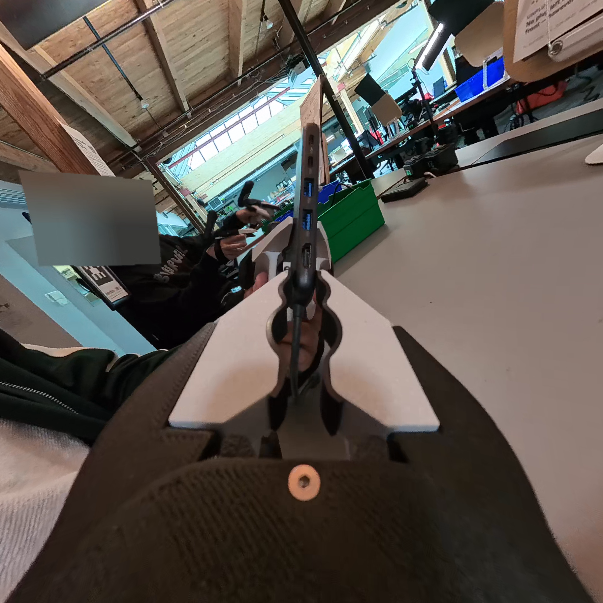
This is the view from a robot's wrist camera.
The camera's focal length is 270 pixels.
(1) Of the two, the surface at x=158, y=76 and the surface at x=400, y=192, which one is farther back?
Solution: surface at x=158, y=76
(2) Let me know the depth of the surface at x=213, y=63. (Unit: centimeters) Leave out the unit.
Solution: 486
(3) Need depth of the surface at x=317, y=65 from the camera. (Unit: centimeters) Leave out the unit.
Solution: 146
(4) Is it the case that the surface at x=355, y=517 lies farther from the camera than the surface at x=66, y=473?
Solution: No
